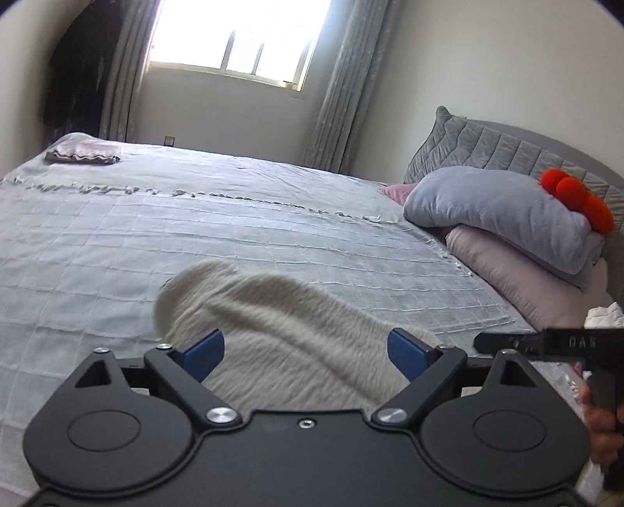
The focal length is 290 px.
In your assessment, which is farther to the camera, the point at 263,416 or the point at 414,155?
the point at 414,155

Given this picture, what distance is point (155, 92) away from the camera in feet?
5.618

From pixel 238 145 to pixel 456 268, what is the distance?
1.978 meters

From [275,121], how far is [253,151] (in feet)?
1.022

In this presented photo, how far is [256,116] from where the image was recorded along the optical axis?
2.111m

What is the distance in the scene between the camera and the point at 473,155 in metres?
1.340

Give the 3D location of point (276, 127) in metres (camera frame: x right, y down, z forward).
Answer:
(-0.241, -1.134, 2.209)

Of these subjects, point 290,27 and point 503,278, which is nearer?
point 503,278

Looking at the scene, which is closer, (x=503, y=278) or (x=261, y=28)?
(x=503, y=278)

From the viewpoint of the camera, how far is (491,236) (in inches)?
30.55

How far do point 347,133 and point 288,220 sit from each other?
1.901 metres

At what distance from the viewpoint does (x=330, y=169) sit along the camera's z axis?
7.990ft

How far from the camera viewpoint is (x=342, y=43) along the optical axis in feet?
6.140

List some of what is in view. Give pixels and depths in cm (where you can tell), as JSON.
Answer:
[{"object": "red plush", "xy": [577, 199]}, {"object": "grey bedspread", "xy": [234, 242], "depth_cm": 56.1}, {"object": "cream fleece garment", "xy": [288, 335]}, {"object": "small folded pink cloth", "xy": [84, 154], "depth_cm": 75.1}]

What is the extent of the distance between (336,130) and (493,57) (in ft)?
4.734

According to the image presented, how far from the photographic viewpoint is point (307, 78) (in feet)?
6.825

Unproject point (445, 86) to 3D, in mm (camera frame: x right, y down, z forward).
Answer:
(973, -1228, 1549)

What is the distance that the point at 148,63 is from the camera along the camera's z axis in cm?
152.7
